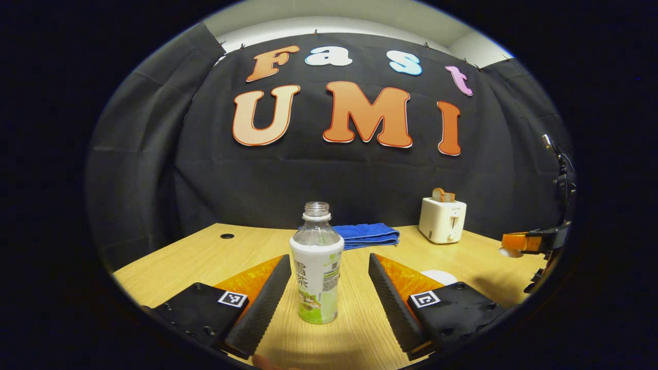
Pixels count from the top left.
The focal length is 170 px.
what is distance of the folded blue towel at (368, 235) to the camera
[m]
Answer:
0.548 m
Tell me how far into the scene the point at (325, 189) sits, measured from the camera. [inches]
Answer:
24.6 in
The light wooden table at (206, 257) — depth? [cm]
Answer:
33.4 cm
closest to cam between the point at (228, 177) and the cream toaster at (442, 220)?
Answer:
the cream toaster at (442, 220)
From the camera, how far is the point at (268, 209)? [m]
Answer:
0.622 m
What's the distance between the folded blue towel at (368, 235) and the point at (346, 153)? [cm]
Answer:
35.1 cm
